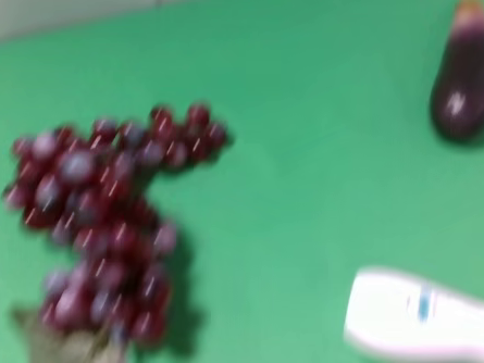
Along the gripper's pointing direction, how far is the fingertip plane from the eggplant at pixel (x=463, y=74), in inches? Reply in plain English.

Depth-wise, along the approach, the eggplant at pixel (x=463, y=74) lies in front of the fingers by 10.1 in.

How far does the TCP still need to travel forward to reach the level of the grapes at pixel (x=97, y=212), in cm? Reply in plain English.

The fingertips would come level with the grapes at pixel (x=97, y=212) after a forward move of 17.7 cm.

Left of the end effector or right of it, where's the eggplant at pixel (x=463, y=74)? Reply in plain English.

Measured against the claw, the eggplant at pixel (x=463, y=74) lies right.

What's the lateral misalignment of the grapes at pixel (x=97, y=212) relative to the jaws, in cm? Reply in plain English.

The lateral move that lines the hand up with the grapes at pixel (x=97, y=212) is 6.1 cm left.

